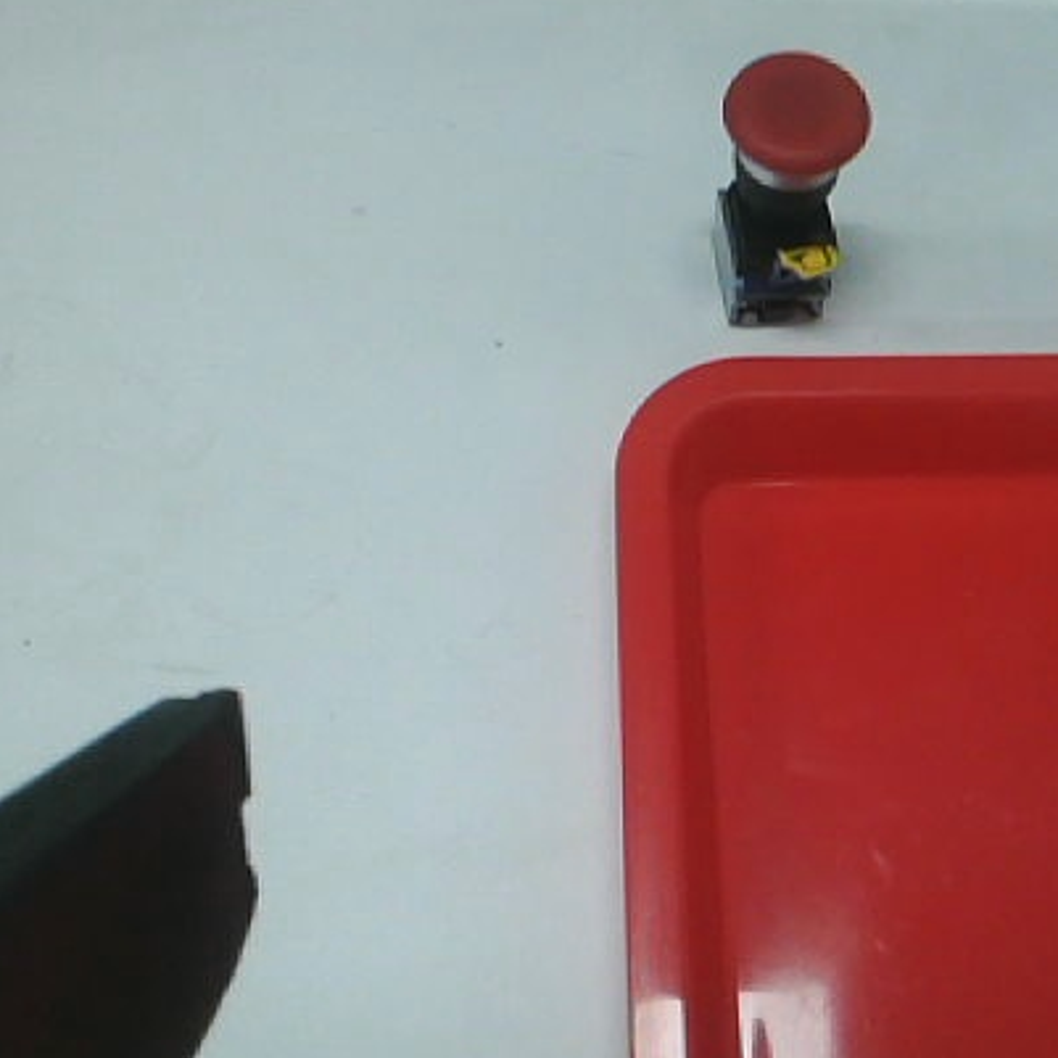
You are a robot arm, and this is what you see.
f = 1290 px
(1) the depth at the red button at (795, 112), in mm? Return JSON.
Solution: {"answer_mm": 338}
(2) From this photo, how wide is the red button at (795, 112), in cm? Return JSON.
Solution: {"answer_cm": 3.8}
